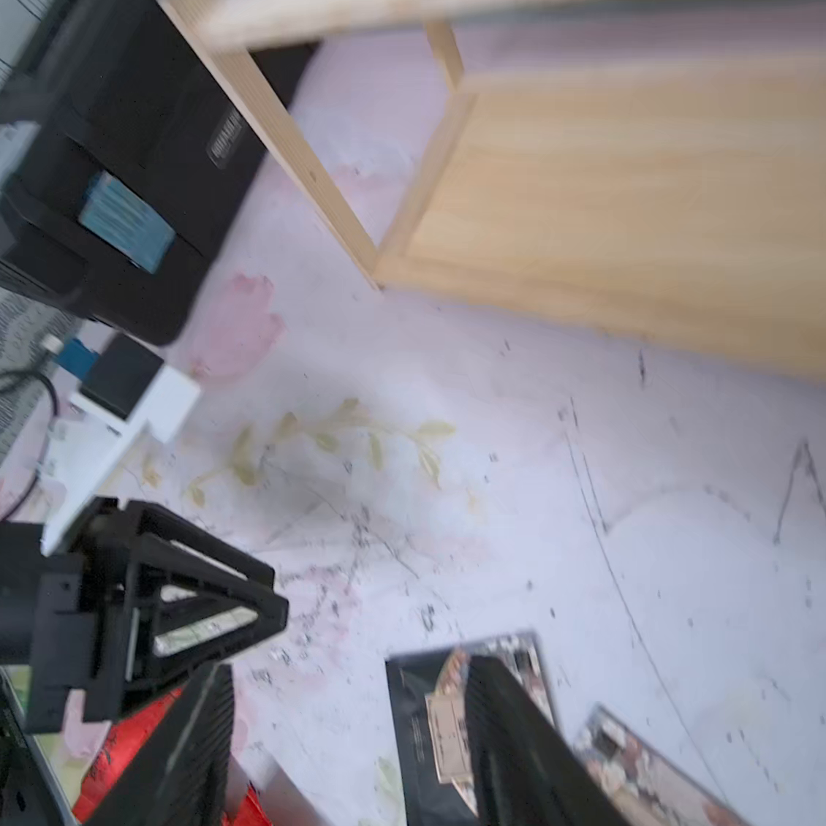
(1) Determine the axial distance between the fingertips and the label @ [119, 218].
Options: 73.7 centimetres | 295.6 centimetres | 147.6 centimetres | 36.8 centimetres
Solution: 36.8 centimetres
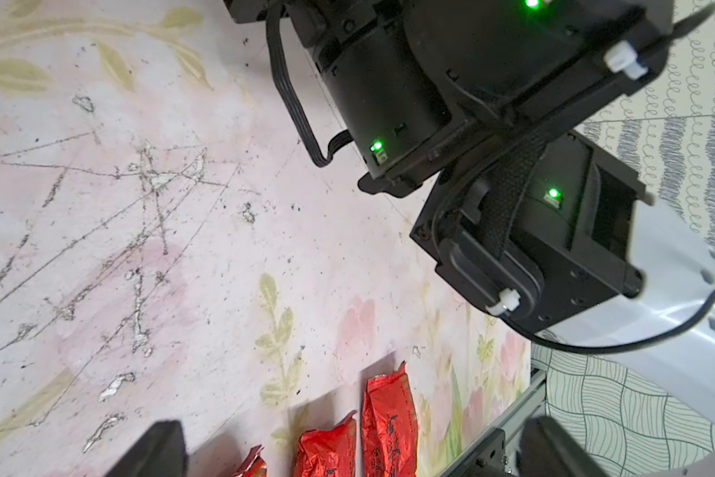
(2) Determine the axial distance between the fingertips and the red foil tea bag @ [327, 450].
Options: 14.7 centimetres | 7.8 centimetres
Solution: 14.7 centimetres
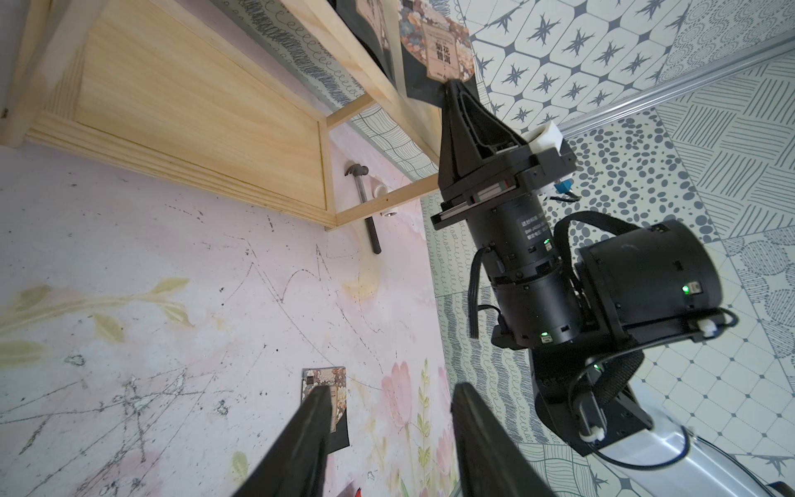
(3) Determine the axial distance between the fingertips and the black packet @ [434, 40].
Options: 21.1 centimetres | 13.3 centimetres
Solution: 21.1 centimetres
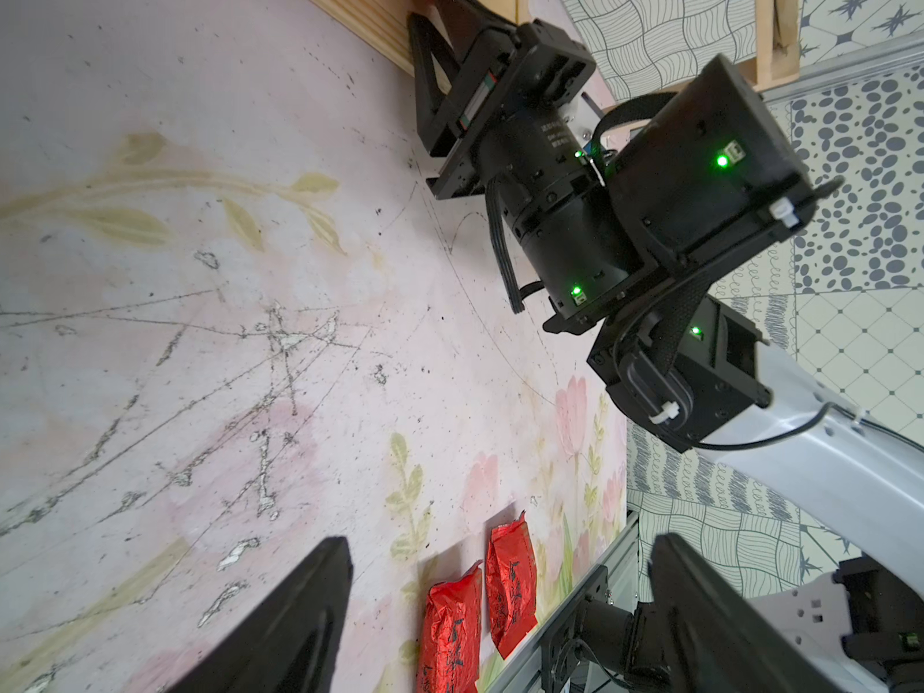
(4) Determine the axial distance between the fingertips and the red packet @ [510, 559].
Options: 23.9 centimetres | 50.6 centimetres | 16.4 centimetres | 34.7 centimetres
Solution: 16.4 centimetres
